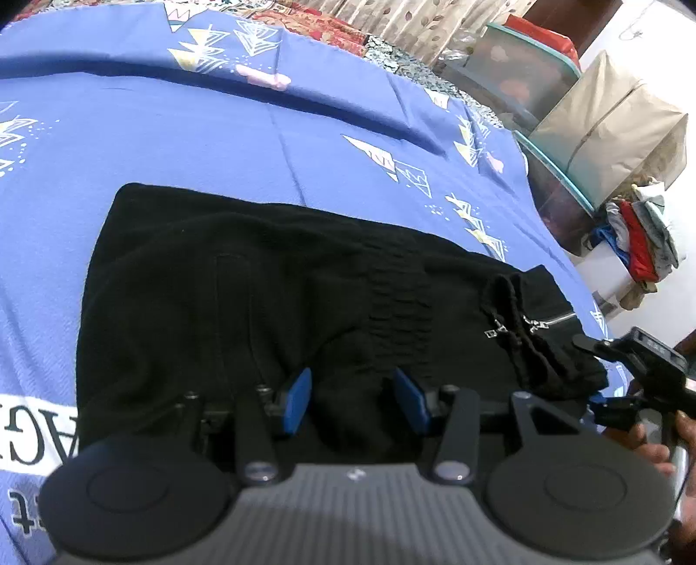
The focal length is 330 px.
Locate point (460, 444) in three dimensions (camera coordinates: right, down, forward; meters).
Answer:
(0.024, 0.033, 0.068)

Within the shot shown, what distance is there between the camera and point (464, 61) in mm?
1075

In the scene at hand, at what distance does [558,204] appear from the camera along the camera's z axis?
74.5 cm

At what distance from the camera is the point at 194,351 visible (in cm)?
12.5

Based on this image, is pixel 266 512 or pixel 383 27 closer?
pixel 266 512

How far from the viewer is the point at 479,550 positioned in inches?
1.49

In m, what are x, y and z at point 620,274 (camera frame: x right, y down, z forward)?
(0.664, -0.071, 0.612)

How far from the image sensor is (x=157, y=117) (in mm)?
244

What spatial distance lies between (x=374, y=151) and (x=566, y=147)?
671mm

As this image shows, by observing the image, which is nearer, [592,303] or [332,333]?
[332,333]

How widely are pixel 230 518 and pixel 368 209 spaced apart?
0.990 feet

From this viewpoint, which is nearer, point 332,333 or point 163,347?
point 163,347

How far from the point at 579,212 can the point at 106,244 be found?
95.5 centimetres

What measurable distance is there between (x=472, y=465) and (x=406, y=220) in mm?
305

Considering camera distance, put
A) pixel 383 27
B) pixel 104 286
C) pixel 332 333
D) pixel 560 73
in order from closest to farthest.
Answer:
pixel 104 286 < pixel 332 333 < pixel 560 73 < pixel 383 27

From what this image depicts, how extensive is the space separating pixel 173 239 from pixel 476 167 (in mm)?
700

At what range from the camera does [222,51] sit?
33.2cm

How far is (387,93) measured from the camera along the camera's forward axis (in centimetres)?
51.2

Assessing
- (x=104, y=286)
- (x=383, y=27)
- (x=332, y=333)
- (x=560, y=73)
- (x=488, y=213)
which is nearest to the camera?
(x=104, y=286)

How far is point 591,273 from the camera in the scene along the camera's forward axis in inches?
26.56

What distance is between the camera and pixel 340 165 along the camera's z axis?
35.2 centimetres

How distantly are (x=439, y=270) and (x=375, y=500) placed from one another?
0.22m

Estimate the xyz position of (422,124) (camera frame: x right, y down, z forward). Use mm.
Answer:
(130, -350, 559)
